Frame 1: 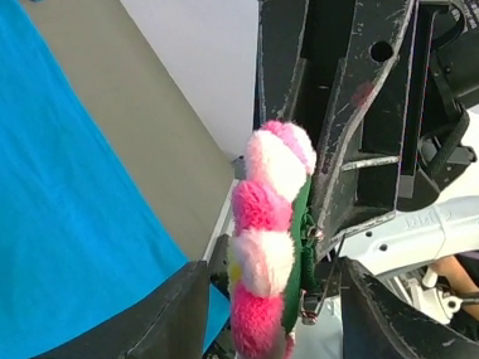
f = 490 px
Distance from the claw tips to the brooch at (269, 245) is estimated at 0.050m.
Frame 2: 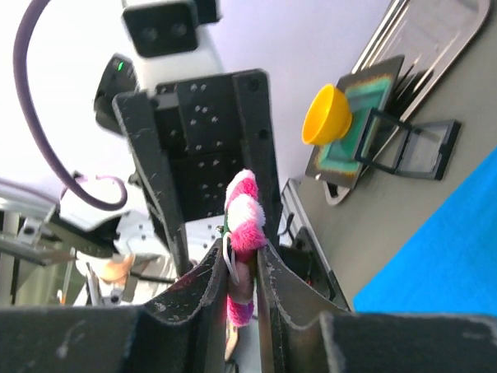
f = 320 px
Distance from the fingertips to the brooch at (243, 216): 0.028m.
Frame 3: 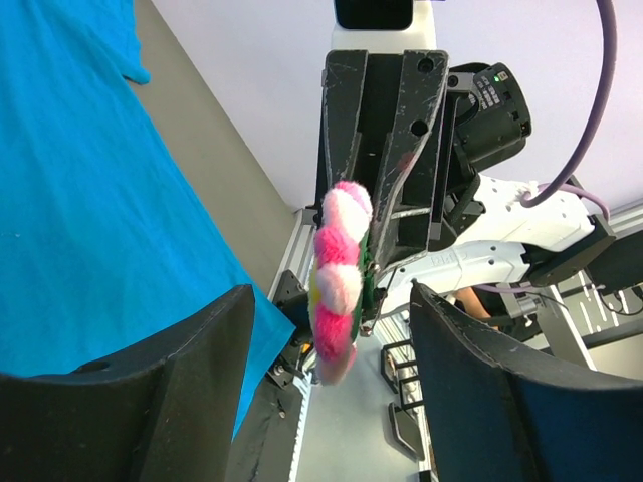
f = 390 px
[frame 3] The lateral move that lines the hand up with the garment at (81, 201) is 0.216m to the left.
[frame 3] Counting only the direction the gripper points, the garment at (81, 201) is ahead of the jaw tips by 0.162m.
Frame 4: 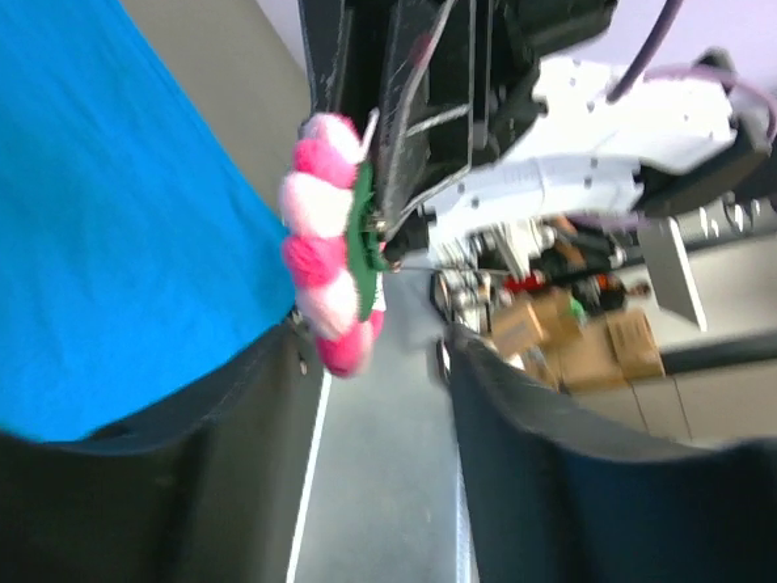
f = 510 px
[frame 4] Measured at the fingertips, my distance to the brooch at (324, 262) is 0.048m.
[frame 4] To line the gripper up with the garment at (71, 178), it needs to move 0.195m to the left.
